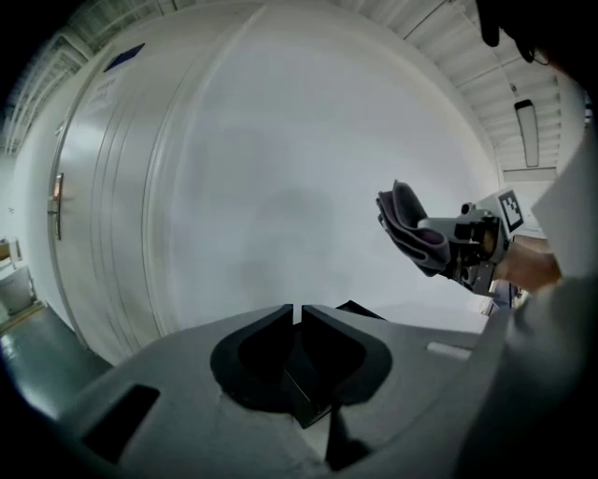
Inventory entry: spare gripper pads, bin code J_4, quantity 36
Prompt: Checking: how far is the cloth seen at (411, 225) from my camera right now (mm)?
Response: 149

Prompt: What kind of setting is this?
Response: Indoors, facing a pale wall

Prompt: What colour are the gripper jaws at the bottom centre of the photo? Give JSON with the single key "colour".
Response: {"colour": "black"}

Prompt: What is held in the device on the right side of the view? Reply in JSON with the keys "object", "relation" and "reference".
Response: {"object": "folded cloth", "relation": "in", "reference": "device on the right"}

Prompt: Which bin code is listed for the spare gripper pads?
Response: The spare gripper pads are listed under bin code J_4.

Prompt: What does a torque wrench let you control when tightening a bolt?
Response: The amount of turning force applied

